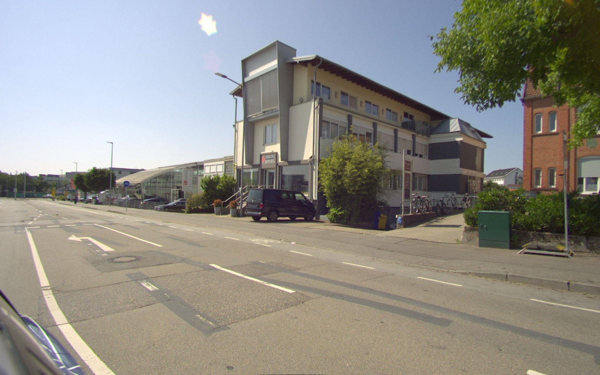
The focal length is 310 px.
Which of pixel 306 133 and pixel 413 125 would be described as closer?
pixel 306 133

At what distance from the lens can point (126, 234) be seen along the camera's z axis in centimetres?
1454

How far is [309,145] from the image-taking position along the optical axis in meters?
22.4

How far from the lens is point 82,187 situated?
221ft

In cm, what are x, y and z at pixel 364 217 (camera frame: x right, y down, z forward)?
(448, 194, 2016)

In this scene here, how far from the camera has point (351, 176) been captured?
62.8 ft

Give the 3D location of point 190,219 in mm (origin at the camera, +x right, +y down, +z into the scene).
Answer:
(-8792, 2673, 26042)

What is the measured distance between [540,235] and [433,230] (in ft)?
19.6

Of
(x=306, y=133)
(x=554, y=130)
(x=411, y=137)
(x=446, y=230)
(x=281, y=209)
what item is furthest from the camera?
(x=411, y=137)

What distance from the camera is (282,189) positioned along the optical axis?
989 inches

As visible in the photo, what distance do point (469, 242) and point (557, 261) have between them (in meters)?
2.49

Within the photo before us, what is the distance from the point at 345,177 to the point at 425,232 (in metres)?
6.53

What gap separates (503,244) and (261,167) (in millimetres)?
20069

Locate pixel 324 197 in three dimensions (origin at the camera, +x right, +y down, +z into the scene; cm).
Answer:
(219, 79, 2322)

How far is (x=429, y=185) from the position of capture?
109 feet

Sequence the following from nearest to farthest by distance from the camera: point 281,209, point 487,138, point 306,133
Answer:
point 281,209 → point 306,133 → point 487,138

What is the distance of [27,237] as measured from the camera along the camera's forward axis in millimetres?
13453

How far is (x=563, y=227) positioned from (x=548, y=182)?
20.8m

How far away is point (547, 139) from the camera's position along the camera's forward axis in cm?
2454

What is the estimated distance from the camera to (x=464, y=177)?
105ft

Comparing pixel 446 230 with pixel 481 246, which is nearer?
pixel 481 246

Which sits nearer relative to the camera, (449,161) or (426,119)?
(449,161)

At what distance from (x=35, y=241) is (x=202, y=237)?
19.6 feet
